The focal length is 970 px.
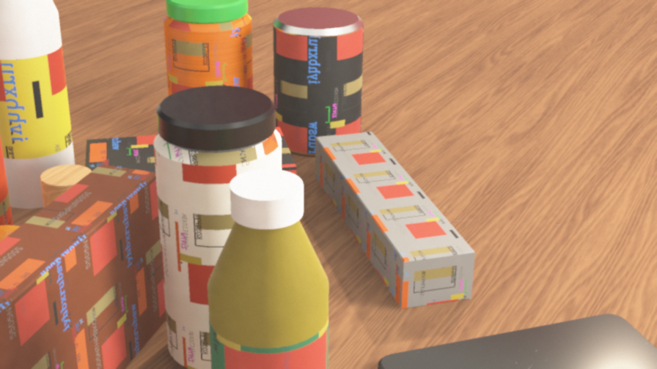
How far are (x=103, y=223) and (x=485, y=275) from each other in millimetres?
264

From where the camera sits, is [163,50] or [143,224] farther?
[163,50]

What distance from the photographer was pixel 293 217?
39.6 cm

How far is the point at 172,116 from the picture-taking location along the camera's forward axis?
480mm

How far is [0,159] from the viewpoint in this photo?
1.938ft

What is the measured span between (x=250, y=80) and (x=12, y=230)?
0.314 m

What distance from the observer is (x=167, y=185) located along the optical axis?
1.613 feet

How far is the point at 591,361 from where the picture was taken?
540mm

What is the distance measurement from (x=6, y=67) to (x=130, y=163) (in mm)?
117

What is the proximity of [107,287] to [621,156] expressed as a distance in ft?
1.586

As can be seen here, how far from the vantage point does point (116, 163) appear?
0.645m

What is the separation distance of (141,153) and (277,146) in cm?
19.1

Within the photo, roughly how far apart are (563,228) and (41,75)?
38.7cm

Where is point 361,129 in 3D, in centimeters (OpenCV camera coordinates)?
(2.9, -4.9, 86.9)

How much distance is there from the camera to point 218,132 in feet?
1.547

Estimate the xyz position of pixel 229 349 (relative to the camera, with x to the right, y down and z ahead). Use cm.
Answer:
(-4.2, 6.9, 40.9)

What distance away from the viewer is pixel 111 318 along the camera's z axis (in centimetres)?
51.9

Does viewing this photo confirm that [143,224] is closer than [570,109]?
Yes

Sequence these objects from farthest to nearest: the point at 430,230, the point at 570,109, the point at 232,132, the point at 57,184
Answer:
the point at 570,109 > the point at 430,230 > the point at 57,184 > the point at 232,132

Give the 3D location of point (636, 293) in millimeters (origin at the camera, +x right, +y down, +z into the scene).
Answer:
(196, 70, 621)

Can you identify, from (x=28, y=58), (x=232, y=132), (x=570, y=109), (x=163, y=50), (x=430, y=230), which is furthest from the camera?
(x=163, y=50)

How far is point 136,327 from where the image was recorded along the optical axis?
0.549 meters

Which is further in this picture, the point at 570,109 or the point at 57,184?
the point at 570,109
